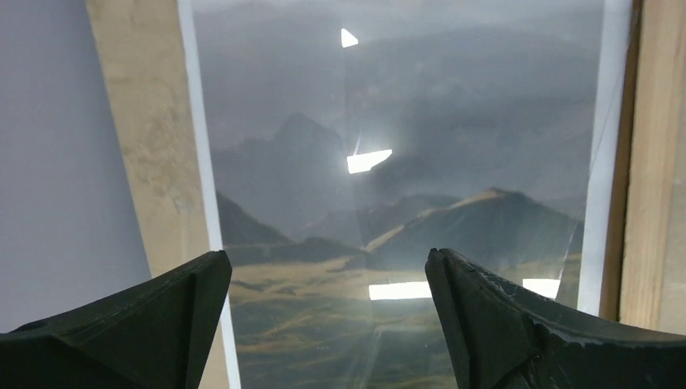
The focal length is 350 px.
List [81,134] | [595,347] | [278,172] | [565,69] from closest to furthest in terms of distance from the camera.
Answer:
[595,347] → [565,69] → [278,172] → [81,134]

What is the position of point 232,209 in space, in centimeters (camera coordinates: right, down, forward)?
(-9.5, 1.3, 30.2)

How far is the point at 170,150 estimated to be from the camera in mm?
311

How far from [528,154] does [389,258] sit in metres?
0.119

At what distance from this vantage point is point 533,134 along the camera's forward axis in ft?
0.701

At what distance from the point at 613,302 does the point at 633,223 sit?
0.174 ft

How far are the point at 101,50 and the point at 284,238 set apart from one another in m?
0.238

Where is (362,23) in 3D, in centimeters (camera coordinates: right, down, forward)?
(1.3, -11.4, 23.3)

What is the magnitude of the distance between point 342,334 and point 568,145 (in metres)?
0.217

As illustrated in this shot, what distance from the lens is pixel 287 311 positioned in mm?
305

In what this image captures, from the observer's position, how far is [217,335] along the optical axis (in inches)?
13.37

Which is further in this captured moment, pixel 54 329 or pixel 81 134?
pixel 81 134

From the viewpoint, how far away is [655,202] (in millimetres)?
200

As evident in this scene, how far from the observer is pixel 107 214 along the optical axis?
1.176 ft

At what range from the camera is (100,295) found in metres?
0.344

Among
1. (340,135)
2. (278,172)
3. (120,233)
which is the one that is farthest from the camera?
(120,233)

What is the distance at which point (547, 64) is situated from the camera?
8.00 inches

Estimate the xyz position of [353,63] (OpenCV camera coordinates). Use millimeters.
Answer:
(7, -90, 241)

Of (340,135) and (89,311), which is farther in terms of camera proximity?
(340,135)

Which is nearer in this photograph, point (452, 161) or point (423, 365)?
point (452, 161)

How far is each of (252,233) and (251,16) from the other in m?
0.170

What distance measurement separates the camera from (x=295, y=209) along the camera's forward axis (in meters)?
0.281

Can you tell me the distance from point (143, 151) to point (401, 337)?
27.9 centimetres
